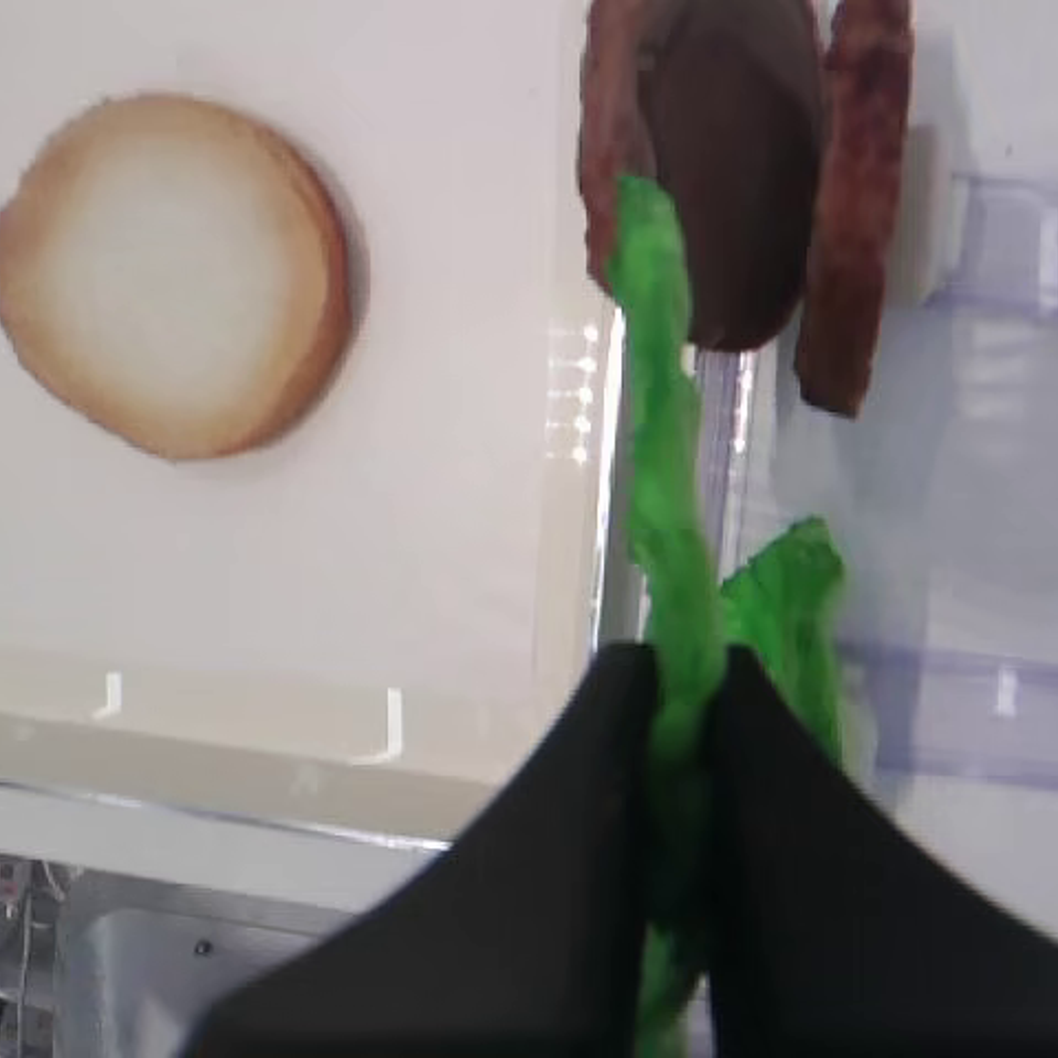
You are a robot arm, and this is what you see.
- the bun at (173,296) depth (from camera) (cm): 29.1
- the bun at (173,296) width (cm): 9.6
